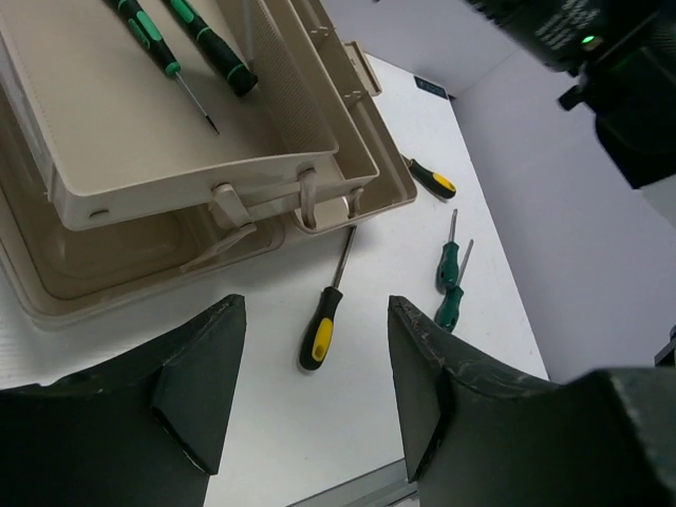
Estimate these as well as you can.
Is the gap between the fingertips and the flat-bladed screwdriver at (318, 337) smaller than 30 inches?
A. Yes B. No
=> A
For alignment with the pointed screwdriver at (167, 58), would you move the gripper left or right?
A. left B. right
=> A
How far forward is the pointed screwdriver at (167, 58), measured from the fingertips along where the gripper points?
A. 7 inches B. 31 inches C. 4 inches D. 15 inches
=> A
